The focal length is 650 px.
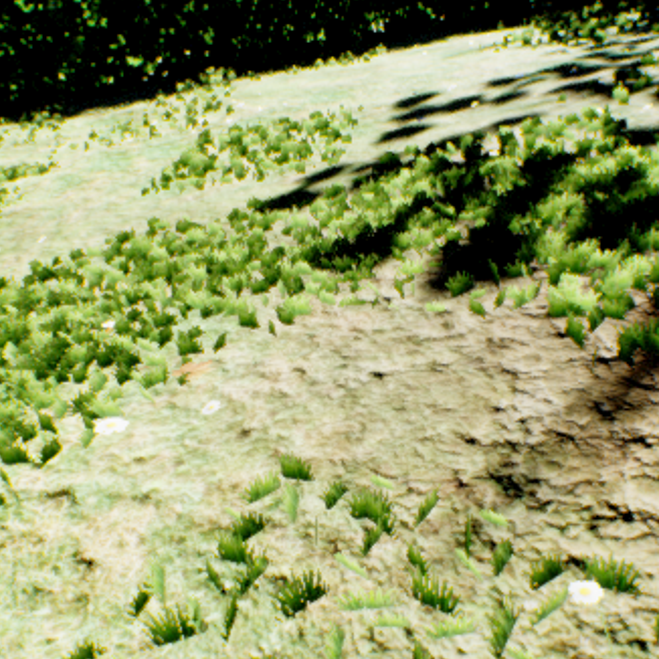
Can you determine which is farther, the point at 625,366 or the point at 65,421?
the point at 65,421

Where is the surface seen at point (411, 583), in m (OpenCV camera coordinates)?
(0.17, 0.52, 1.29)

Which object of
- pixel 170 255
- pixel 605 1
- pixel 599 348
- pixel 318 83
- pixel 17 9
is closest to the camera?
pixel 599 348

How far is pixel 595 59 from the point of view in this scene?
5.74m

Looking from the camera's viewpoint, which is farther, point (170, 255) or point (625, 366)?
point (170, 255)

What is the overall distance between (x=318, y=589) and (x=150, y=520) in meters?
0.59

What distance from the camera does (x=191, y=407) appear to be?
2098mm

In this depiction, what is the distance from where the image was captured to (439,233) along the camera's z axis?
2981 mm

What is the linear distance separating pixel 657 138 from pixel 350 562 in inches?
118

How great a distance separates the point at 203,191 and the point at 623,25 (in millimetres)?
4979

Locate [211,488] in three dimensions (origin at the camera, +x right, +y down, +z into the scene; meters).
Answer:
(-0.32, 0.43, 1.70)

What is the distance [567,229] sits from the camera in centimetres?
261

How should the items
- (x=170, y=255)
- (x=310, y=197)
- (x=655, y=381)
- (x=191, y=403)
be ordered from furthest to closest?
(x=310, y=197) > (x=170, y=255) > (x=191, y=403) > (x=655, y=381)

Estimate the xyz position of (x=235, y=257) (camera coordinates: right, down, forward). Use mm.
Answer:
(-457, -338, 3189)

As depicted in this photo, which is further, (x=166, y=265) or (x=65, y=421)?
(x=166, y=265)

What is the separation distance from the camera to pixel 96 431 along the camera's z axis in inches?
78.0

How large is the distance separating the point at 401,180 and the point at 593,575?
2.90 m

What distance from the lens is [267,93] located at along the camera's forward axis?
7463mm

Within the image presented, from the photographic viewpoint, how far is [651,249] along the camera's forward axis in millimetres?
2431

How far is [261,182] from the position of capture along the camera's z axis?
462cm

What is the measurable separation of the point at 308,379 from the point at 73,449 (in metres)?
0.77

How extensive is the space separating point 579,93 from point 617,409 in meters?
3.64

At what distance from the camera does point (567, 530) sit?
1359 millimetres
